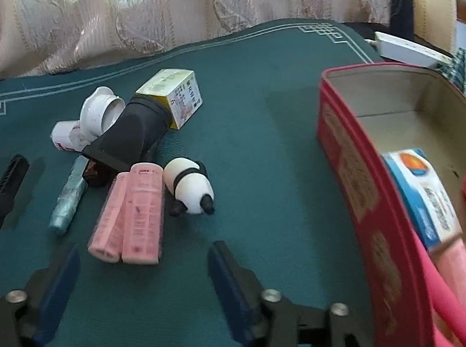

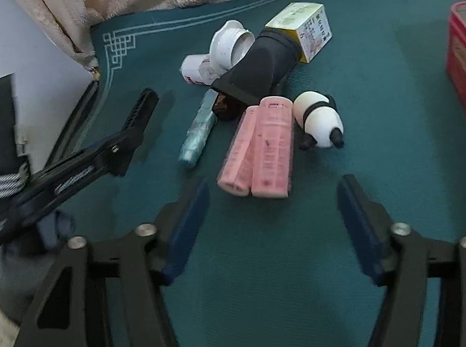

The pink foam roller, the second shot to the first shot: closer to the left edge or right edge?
Left edge.
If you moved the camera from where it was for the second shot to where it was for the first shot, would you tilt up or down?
Up.
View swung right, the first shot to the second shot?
No.
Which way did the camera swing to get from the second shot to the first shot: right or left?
Right.
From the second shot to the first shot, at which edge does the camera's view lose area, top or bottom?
Bottom.
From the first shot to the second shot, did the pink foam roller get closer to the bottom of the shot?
No.
